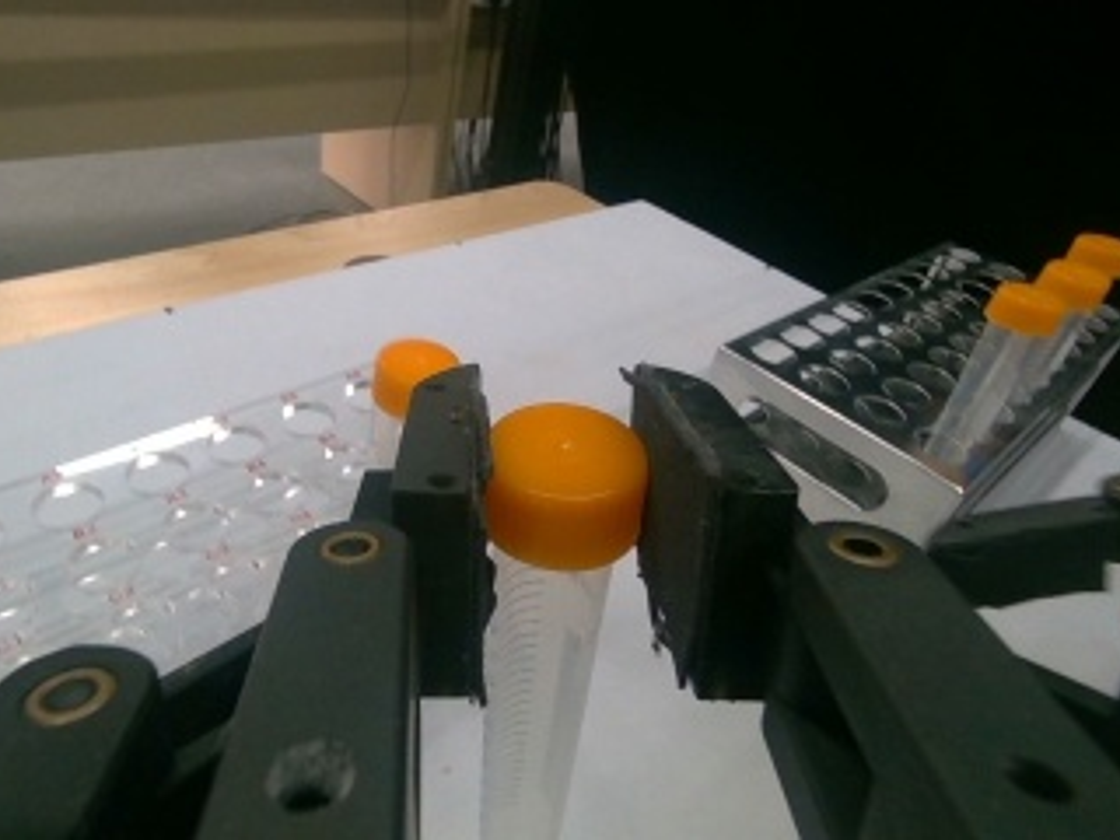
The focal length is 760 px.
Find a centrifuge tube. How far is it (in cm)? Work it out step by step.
Location: (1023, 309)
Edges: (945, 471), (1037, 287)
Size in pixels = sqrt((1037 - 945)**2 + (471 - 287)**2) = 206 px
True size ~ 6.8 cm
Distance = focal length * true size / size in pixels = 760 * 6.8 / 206 = 25.1 cm
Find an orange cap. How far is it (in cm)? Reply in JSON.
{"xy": [565, 495], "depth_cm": 9.3}
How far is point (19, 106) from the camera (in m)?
1.294
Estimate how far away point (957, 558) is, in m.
0.176
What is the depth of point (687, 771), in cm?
24.0
